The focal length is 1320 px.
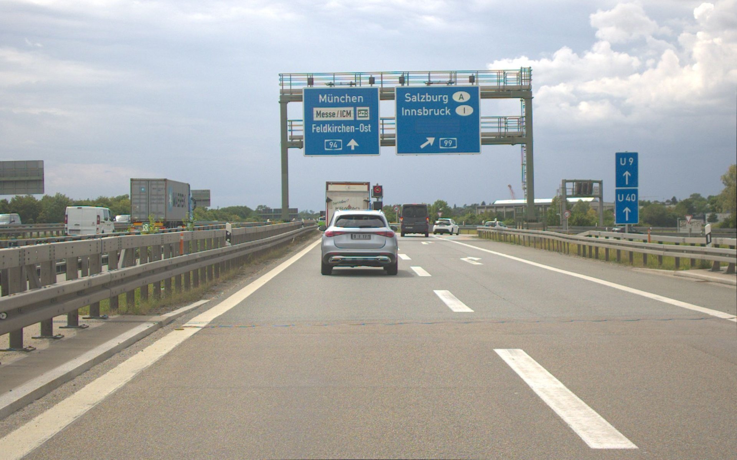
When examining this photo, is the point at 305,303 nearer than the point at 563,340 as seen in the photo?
No

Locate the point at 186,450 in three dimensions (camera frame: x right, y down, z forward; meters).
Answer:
(-1.13, 1.42, 8.31)

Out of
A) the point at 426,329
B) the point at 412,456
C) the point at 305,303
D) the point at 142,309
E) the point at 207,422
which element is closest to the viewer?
the point at 412,456

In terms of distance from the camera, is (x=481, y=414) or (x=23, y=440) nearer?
(x=23, y=440)

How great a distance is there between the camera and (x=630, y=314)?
771 inches

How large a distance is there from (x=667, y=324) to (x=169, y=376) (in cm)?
823

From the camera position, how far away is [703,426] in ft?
30.8

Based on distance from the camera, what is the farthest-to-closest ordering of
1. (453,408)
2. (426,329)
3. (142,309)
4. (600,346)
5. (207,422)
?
(142,309) → (426,329) → (600,346) → (453,408) → (207,422)

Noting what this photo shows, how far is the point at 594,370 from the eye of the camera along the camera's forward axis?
12597mm

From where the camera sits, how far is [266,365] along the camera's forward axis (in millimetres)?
12893

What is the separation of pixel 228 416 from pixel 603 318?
32.7ft

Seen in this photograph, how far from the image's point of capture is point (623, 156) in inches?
1821

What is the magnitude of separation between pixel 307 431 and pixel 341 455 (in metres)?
0.90

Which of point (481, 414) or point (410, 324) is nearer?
point (481, 414)

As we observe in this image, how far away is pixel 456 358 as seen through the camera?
44.2 feet

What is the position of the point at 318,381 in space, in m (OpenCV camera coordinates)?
(-0.42, 1.37, 11.65)

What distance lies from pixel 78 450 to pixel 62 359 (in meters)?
4.42

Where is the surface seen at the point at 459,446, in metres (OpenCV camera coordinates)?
(0.60, 1.42, 8.45)

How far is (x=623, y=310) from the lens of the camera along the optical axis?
2022 centimetres

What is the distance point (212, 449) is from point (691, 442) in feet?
10.3

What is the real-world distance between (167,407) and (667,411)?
3818 millimetres

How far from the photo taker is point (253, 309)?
790 inches

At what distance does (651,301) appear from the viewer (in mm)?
22403
